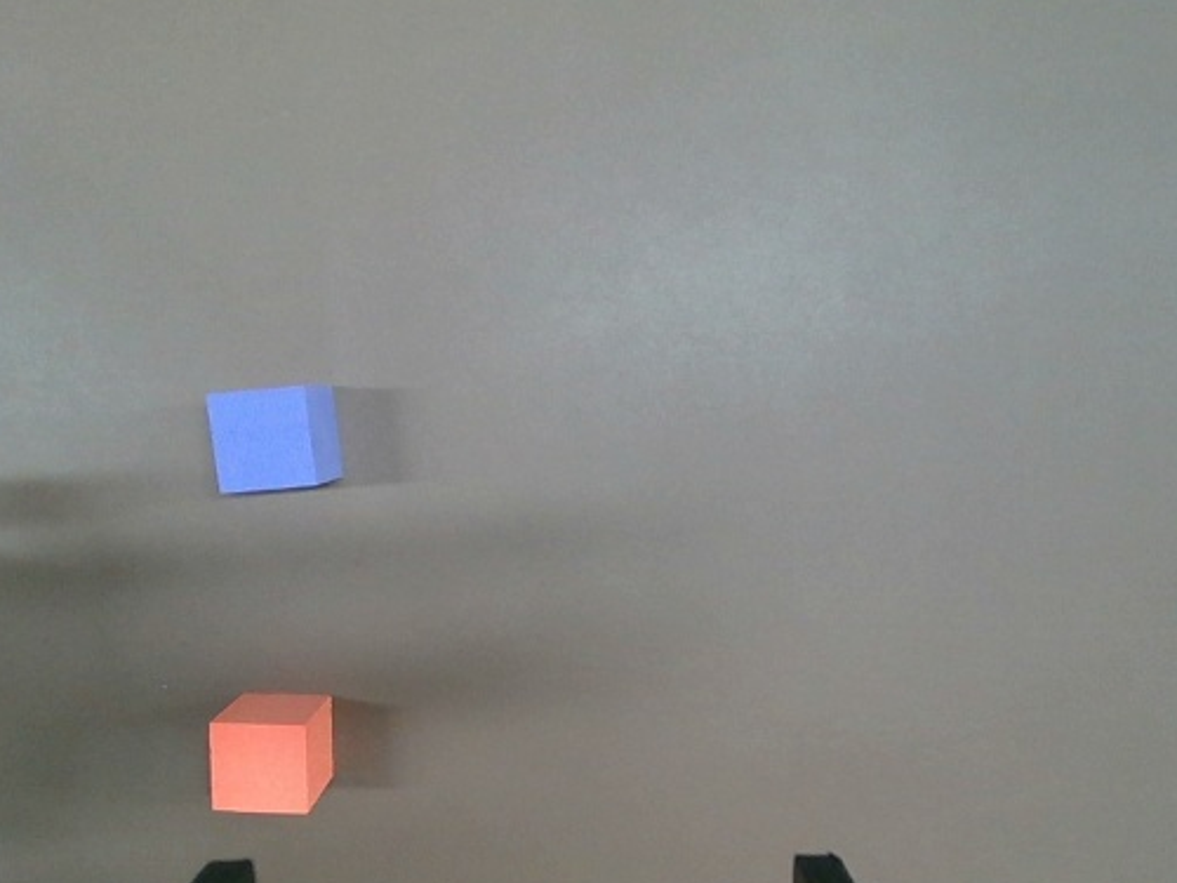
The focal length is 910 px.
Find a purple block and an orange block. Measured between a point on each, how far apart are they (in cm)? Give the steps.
Purple block: at (274, 439), depth ≈ 53.6 cm
Orange block: at (269, 754), depth ≈ 57.4 cm
Offset across the image ≈ 19.6 cm
Depth offset = 57.4 - 53.6 = 3.8 cm
Total distance = sqrt(offset across the image^2 + depth offset^2) = sqrt(19.6^2 + 3.8^2) = 20.0 cm
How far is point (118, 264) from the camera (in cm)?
58.0
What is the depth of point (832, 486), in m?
0.60
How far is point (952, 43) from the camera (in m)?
0.55
